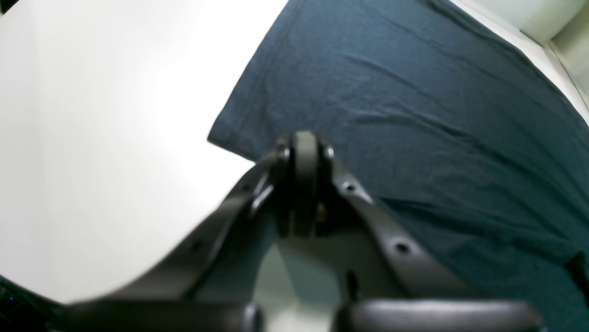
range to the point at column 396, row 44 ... 40.7cm.
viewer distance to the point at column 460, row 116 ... 36.2cm.
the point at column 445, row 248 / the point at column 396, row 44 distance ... 32.7cm.
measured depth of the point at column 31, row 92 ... 18.0cm.
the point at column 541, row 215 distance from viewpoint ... 31.2cm.
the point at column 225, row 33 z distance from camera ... 28.8cm.
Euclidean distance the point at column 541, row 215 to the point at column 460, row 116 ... 16.1cm.
